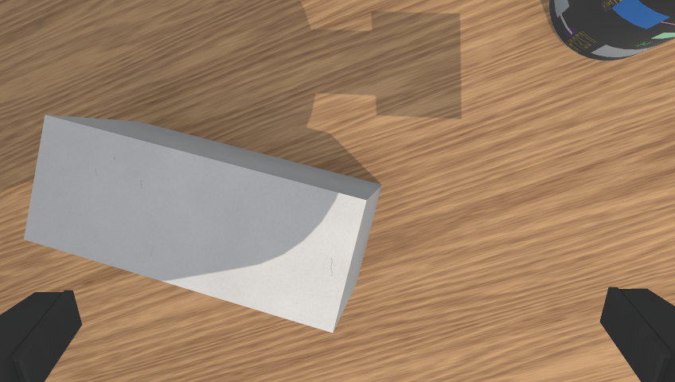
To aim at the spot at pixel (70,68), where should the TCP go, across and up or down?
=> left 146mm and up 3mm
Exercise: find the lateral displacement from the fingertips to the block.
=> left 53mm
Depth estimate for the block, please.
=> around 208mm
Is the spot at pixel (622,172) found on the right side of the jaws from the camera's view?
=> yes
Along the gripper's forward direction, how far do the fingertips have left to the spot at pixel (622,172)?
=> around 143mm
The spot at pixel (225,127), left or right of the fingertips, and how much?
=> left 59mm
